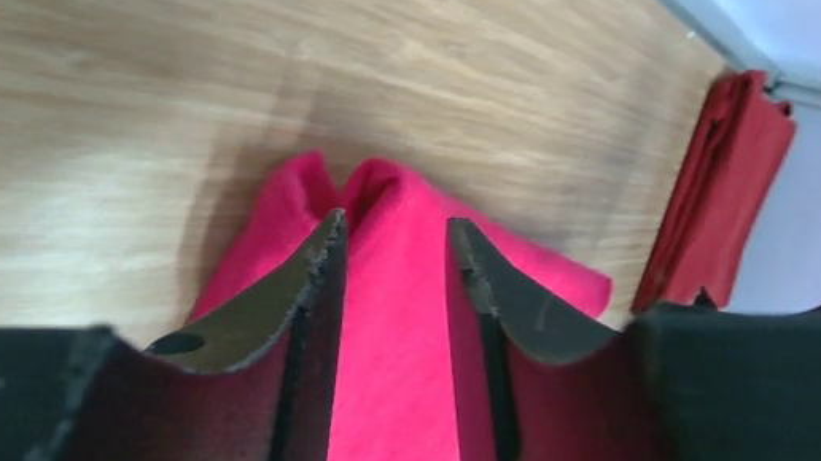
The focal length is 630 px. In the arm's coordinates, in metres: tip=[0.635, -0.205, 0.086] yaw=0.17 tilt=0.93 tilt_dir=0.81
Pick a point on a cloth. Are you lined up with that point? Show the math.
Cloth: at (392, 455)
Spot straight below the gripper: (252, 159)
Error right in the image ≈ 0.043 m
Error up in the image ≈ -0.143 m
Image right, in the arm's axes = (cos(yaw), sin(yaw)) = (cos(0.17), sin(0.17)) = (0.986, 0.169)
Image up, in the arm's axes = (-sin(yaw), cos(yaw)) = (-0.169, 0.986)
Move = error right × image right + error up × image up = 0.043 × (0.986, 0.169) + (-0.143) × (-0.169, 0.986) = (0.067, -0.134) m
Goal = tip + move = (0.635, -0.205) + (0.067, -0.134) = (0.702, -0.339) m
Distance to move = √(0.067² + (-0.134)²) = 0.150 m
Lined up (within 0.02 m)? 0.150 ≥ 0.02, so no
